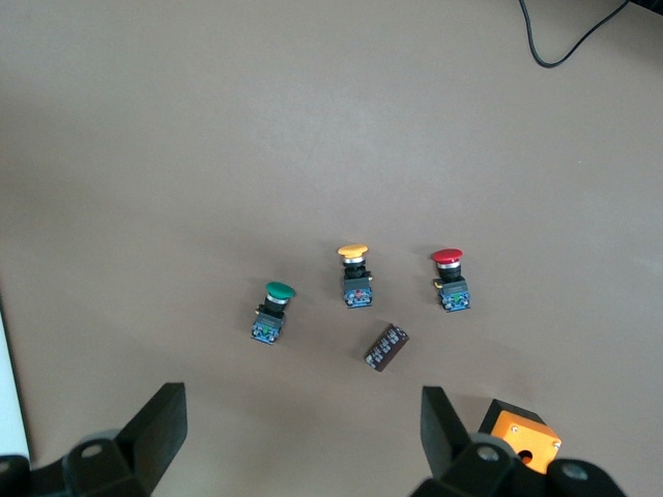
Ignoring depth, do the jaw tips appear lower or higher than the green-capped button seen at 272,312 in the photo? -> lower
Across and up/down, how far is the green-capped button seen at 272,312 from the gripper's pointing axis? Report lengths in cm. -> 6.6 cm left and 6.5 cm down
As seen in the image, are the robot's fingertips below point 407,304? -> yes
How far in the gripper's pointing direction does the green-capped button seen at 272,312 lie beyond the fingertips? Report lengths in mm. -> 362 mm
